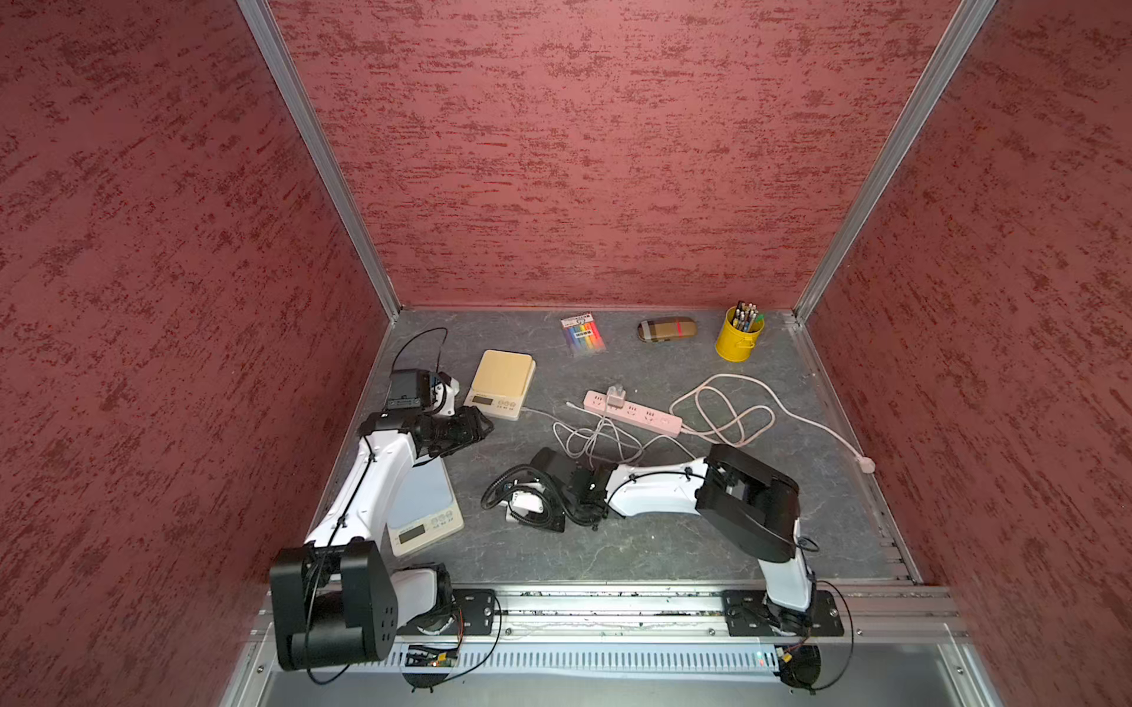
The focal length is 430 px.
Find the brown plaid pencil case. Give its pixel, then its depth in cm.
(668, 327), 117.7 cm
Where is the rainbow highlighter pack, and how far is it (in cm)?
(583, 334), 115.1 cm
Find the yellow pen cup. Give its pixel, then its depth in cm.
(734, 344), 107.1 cm
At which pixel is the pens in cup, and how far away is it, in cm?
(745, 316), 99.2 cm
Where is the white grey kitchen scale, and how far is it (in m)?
(437, 515), 0.846 m
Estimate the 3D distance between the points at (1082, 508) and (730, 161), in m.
0.796
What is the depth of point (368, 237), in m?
1.070
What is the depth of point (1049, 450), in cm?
61.3
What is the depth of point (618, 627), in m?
0.746
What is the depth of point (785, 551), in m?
0.481
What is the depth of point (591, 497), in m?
0.658
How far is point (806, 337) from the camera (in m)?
1.240
